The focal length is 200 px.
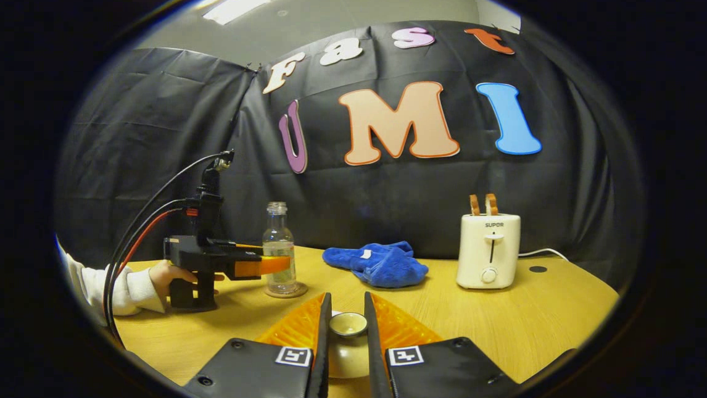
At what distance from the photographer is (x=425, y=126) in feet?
1.899

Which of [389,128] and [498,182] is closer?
[498,182]

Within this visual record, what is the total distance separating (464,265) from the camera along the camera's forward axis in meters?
0.353

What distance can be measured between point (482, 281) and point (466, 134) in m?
0.483

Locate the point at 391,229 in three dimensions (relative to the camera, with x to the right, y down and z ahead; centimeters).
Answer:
(13.1, 11.7, 65.8)

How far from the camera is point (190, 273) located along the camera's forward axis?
20.0 cm

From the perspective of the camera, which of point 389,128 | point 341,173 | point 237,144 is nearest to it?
point 389,128

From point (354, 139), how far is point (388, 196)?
260mm

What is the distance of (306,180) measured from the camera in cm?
76.7

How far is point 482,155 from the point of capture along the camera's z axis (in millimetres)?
507

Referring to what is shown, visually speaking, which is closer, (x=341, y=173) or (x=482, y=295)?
(x=482, y=295)

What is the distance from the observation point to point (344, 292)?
0.380 metres

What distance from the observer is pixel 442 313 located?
0.862 feet

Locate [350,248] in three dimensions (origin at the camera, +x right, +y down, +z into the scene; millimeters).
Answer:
(-12, 214, 724)

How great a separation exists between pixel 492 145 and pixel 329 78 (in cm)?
72.4

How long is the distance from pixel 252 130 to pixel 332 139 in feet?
1.775

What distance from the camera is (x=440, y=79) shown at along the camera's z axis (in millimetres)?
546

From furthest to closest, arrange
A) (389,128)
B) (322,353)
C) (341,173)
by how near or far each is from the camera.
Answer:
(341,173) > (389,128) > (322,353)

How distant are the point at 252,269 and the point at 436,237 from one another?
54.6cm

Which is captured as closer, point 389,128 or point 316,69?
point 389,128

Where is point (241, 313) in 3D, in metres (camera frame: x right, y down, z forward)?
(-0.195, 0.223, 0.248)

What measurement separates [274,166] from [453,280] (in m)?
0.835

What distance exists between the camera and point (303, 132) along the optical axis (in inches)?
30.33
